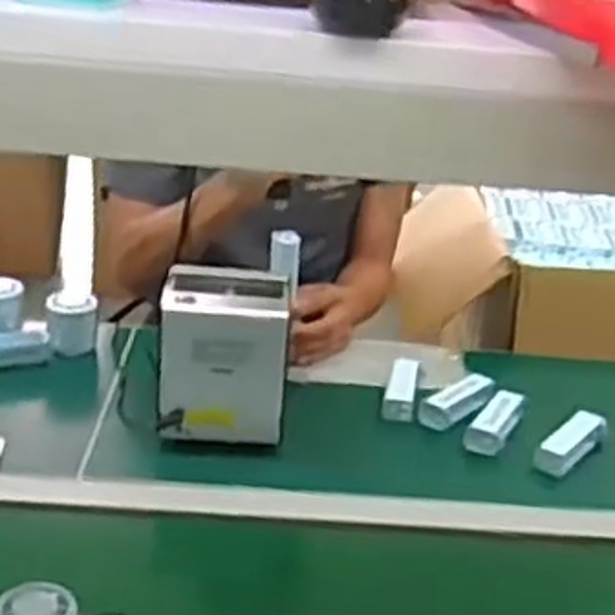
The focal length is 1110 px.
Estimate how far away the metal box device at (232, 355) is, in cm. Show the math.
Edge pixels: (223, 268), (223, 443)
True size ≈ 18.0 cm
Size in the image = 443 - 268 = 175 px
Distance from the camera = focal length × true size / size in the image = 1110 × 18.0 / 175 = 114.2 cm
